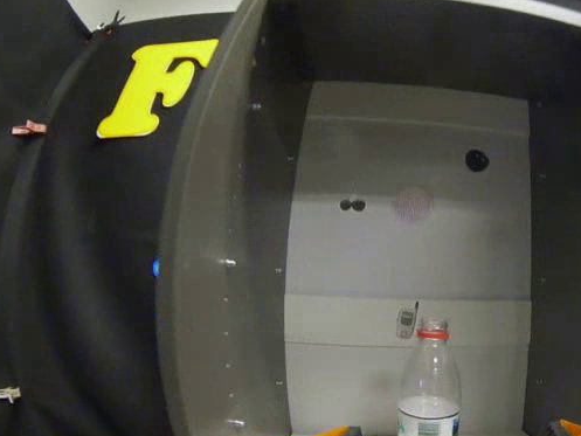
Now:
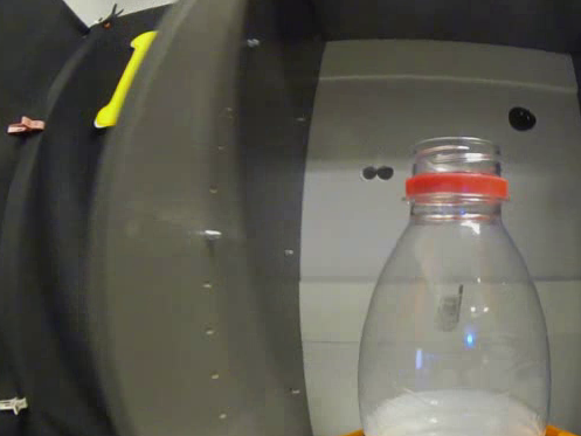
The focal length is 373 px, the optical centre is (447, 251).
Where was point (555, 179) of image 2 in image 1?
[502, 214]
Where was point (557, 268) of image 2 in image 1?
[500, 291]
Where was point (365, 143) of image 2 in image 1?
[343, 178]
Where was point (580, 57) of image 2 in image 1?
[534, 104]
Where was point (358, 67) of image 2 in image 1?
[339, 108]
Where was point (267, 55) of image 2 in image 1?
[266, 112]
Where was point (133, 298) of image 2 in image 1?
[184, 310]
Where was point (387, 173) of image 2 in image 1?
[360, 206]
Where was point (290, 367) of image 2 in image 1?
[275, 363]
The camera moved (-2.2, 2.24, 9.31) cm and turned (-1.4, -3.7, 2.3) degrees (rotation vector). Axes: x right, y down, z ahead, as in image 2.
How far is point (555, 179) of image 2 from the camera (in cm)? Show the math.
Same point in image 1: (502, 214)
Lens distortion: too large to triangulate
Depth ≈ 44.7 cm
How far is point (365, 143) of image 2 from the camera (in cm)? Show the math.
Same point in image 1: (343, 178)
Lens distortion: too large to triangulate
Depth ≈ 41.9 cm
